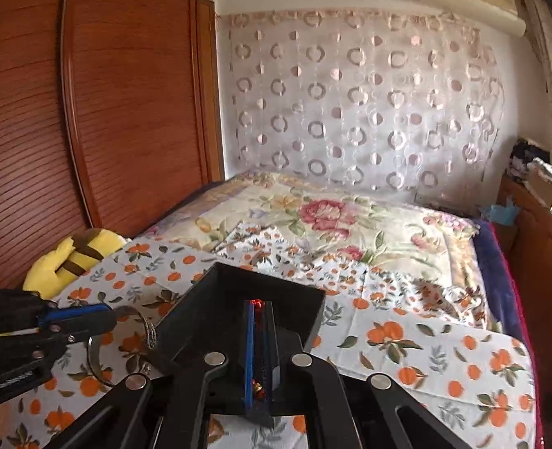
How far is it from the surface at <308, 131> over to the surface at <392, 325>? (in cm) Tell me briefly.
The actual distance between the surface at <308, 131> and the surface at <392, 325> is close to 193.9cm.

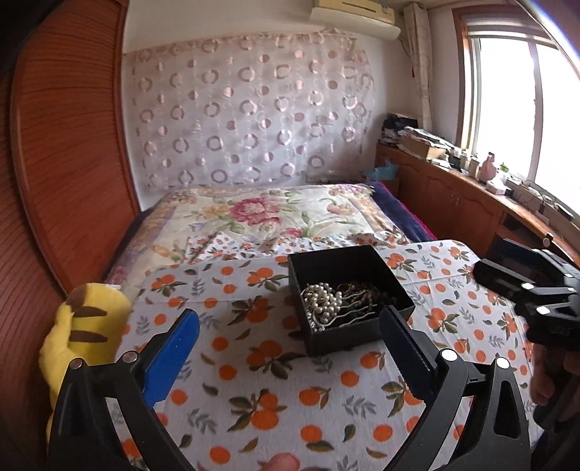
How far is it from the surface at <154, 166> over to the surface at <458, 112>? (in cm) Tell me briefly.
The actual distance between the surface at <154, 166> and the surface at <458, 112> is close to 285.7cm.

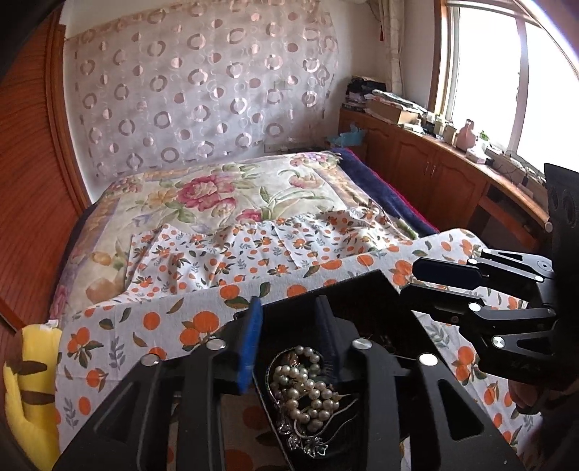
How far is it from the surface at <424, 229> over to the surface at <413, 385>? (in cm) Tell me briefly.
The actual distance between the surface at <424, 229> and the surface at <413, 385> is close to 88.6cm.

